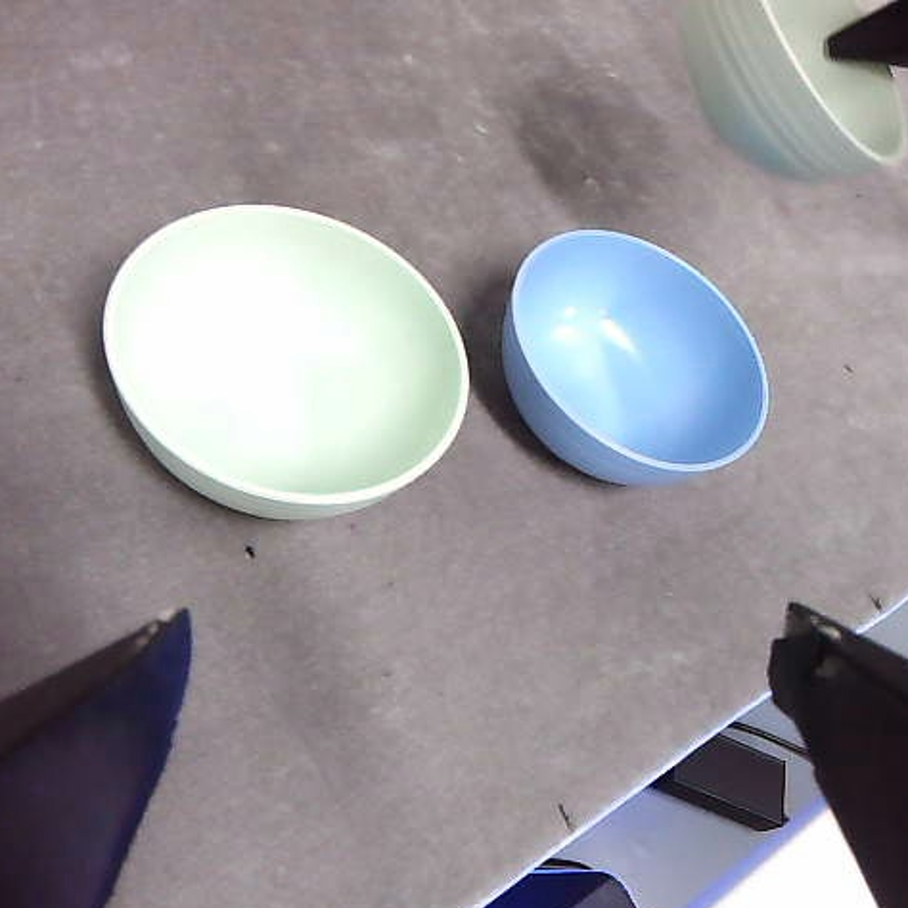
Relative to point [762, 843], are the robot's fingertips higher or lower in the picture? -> higher
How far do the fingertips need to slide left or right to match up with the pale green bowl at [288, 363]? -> left by 8.7 centimeters
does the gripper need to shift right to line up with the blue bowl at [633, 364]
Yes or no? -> yes
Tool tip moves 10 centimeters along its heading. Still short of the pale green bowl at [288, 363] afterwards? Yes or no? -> yes
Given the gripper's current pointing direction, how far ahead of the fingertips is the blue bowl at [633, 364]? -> about 33.3 centimeters
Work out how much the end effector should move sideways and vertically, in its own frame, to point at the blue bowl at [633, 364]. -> right by 7.7 centimeters / down by 4.1 centimeters
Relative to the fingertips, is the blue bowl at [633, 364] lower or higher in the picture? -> higher
